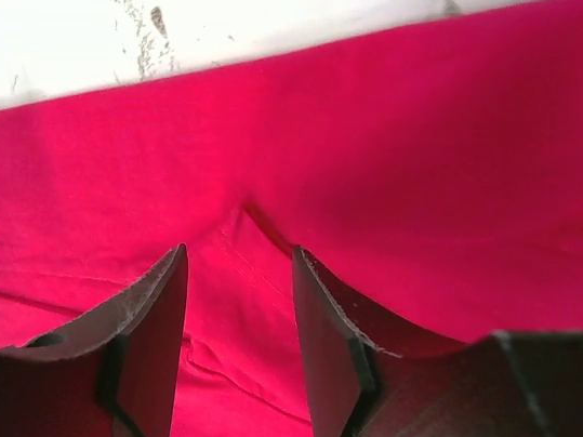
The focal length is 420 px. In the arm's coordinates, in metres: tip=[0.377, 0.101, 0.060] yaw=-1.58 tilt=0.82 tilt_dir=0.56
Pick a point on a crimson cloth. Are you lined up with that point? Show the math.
Crimson cloth: at (421, 153)
Where the gripper would land if lowered straight down: (284, 232)
Error right in the picture ≈ 0.053 m
Error up in the picture ≈ 0.036 m
Picture right, in the arm's axes = (cos(yaw), sin(yaw)) = (cos(-1.58), sin(-1.58)) = (-0.009, -1.000)
Picture up, in the arm's axes = (-sin(yaw), cos(yaw)) = (1.000, -0.009)
Move = error right × picture right + error up × picture up = 0.053 × (-0.009, -1.000) + 0.036 × (1.000, -0.009) = (0.036, -0.053) m
Target = tip + move = (0.377, 0.101) + (0.036, -0.053) = (0.413, 0.048) m
Distance to move = √(0.036² + (-0.053)²) = 0.064 m
Lined up (within 0.02 m)? 0.064 ≥ 0.02, so no
